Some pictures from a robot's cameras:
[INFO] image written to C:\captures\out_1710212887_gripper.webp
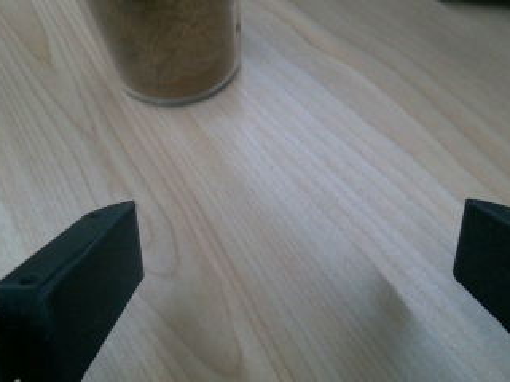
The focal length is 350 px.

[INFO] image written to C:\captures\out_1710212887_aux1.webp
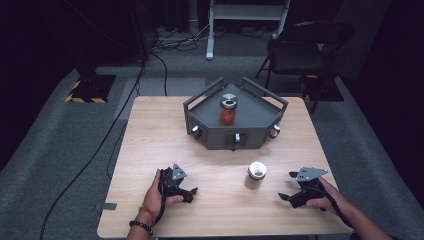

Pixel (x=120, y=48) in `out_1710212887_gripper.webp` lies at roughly 11 cm from the camera.
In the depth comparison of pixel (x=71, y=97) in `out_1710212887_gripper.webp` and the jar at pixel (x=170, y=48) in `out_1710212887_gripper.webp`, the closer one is the jar at pixel (x=170, y=48) in `out_1710212887_gripper.webp`.
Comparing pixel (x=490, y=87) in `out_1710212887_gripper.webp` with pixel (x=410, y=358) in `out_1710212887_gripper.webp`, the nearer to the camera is pixel (x=410, y=358) in `out_1710212887_gripper.webp`.
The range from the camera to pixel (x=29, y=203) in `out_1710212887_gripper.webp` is 11 cm.
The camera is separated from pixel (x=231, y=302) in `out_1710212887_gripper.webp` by 10 cm.
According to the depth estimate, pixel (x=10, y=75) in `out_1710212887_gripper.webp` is 13 cm from the camera.
